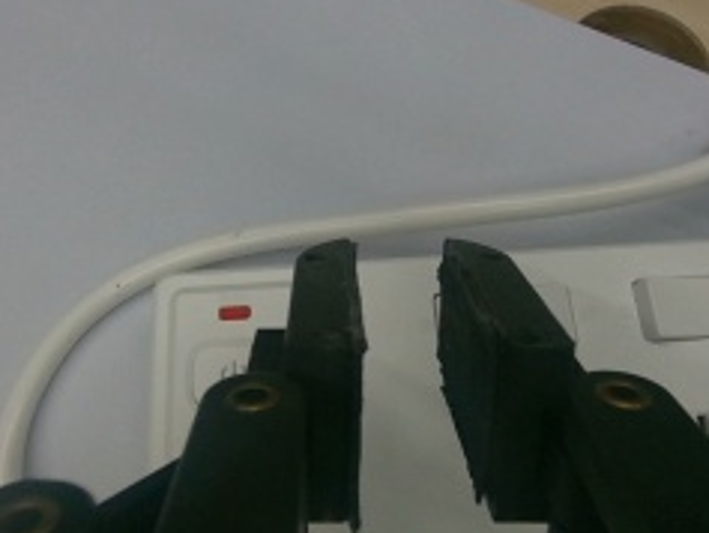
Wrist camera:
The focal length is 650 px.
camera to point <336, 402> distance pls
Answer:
Around 75 mm.
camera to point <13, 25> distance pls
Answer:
Around 203 mm.
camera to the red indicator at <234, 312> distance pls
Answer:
Around 140 mm.
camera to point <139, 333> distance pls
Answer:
Around 166 mm.
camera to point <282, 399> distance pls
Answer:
Around 71 mm.
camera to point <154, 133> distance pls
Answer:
Around 189 mm.
